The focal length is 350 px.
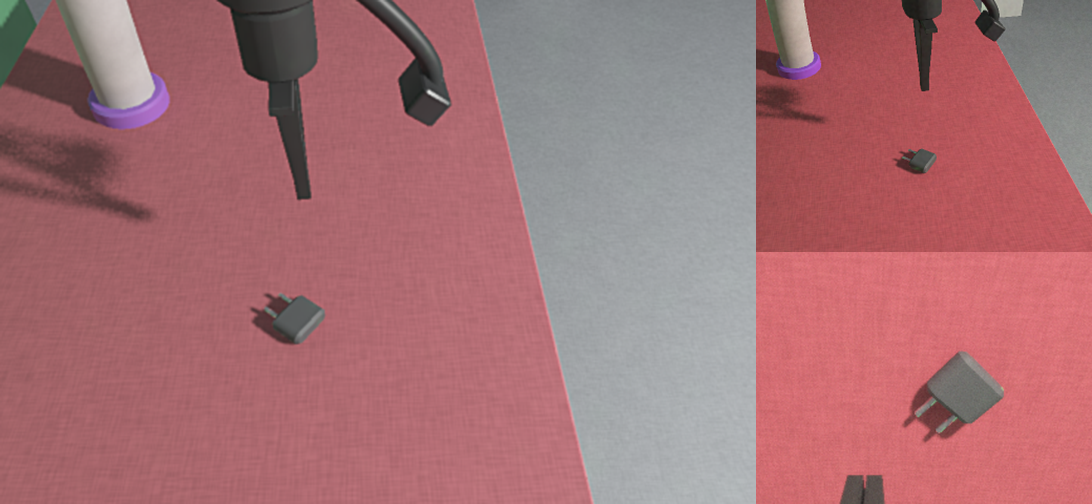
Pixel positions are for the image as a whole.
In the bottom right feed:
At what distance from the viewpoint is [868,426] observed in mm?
229

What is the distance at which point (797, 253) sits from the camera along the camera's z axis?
7.12 inches

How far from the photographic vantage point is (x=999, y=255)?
0.192m

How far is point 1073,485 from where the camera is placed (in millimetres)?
273

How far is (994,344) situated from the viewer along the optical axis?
0.213 metres
